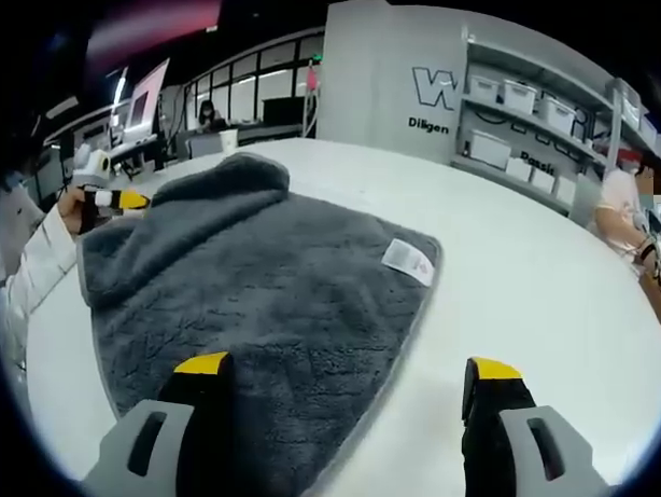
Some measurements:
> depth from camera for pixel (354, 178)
around 0.5 m
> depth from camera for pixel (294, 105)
around 3.0 m
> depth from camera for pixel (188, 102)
around 4.7 m
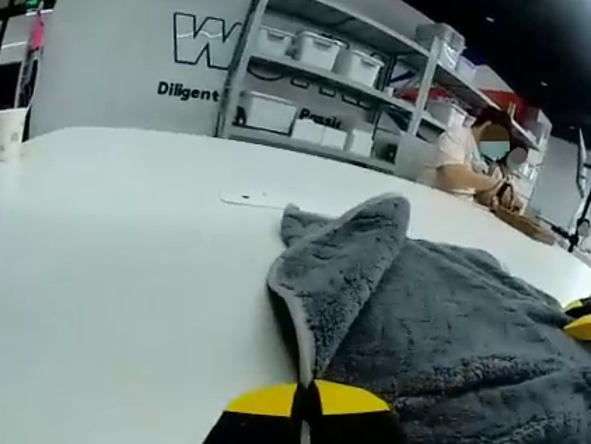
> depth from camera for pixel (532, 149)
around 3.5 m
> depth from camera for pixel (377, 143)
around 2.9 m
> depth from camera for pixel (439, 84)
around 2.9 m
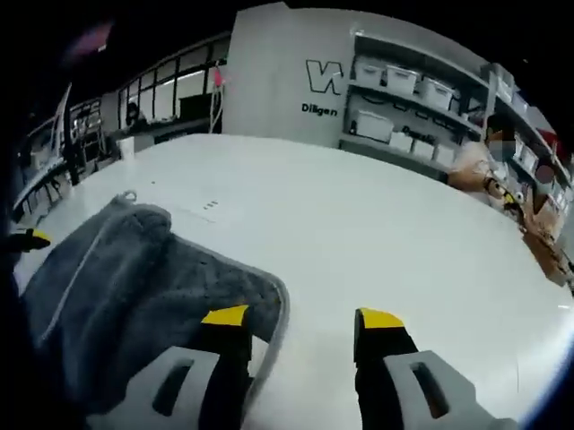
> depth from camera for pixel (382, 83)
around 1.4 m
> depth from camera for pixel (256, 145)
around 0.7 m
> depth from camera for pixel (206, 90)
around 2.6 m
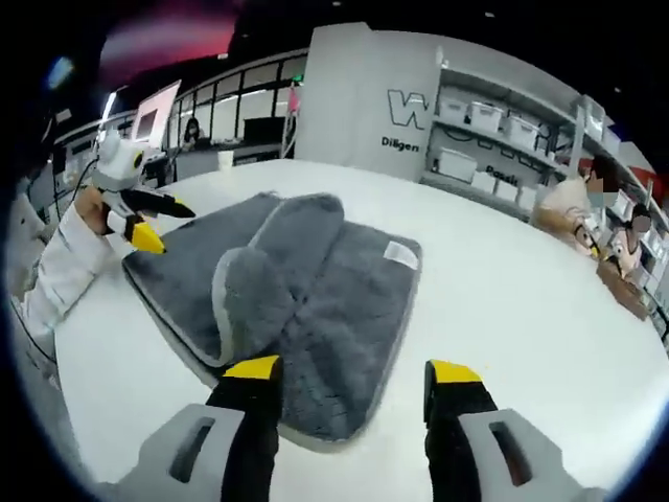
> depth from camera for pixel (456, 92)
around 1.7 m
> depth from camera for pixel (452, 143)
around 2.1 m
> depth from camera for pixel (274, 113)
around 3.1 m
